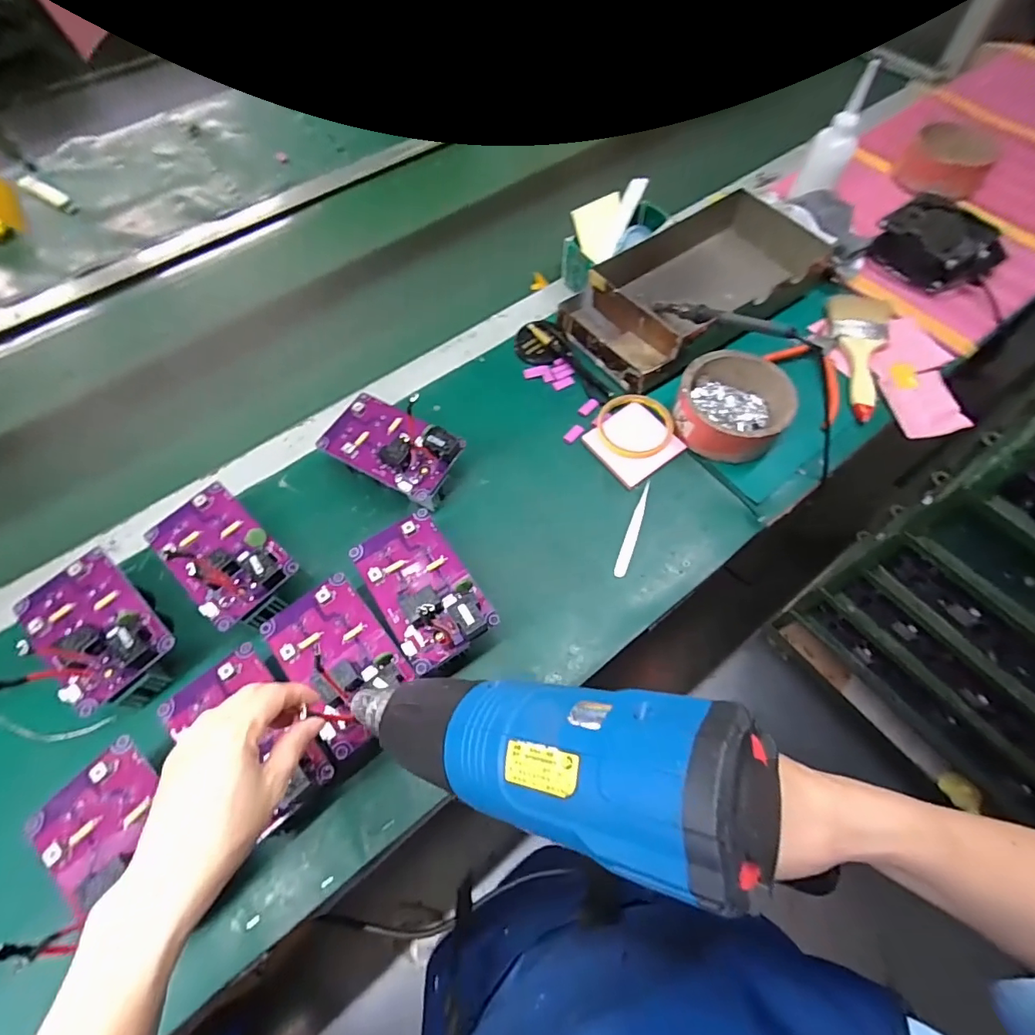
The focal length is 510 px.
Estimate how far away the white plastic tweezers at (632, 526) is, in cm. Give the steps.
Edges: (650, 482), (617, 578)
Real span across the view: about 10.8 cm
Span in pixels = sqrt((650 - 617)^2 + (578 - 482)^2) = 102 px
Depth = focal length * real span / span in pixels = 510 * 10.8 / 102 = 54.0 cm
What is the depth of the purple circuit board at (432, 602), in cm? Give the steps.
Edges: (383, 530), (462, 654)
Real span across the view: about 13.3 cm
Span in pixels = sqrt((462 - 383)^2 + (654 - 530)^2) = 147 px
Depth = focal length * real span / span in pixels = 510 * 13.3 / 147 = 46.1 cm
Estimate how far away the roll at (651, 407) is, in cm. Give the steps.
Edges: (595, 426), (674, 426)
Real span across the view: about 9.2 cm
Span in pixels = 674 - 595 = 79 px
Depth = focal length * real span / span in pixels = 510 * 9.2 / 79 = 59.4 cm
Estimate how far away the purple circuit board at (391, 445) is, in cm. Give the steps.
Edges: (324, 432), (442, 497)
Real span across the view: about 14.6 cm
Span in pixels = sqrt((442 - 324)^2 + (497 - 432)^2) = 135 px
Depth = focal length * real span / span in pixels = 510 * 14.6 / 135 = 55.2 cm
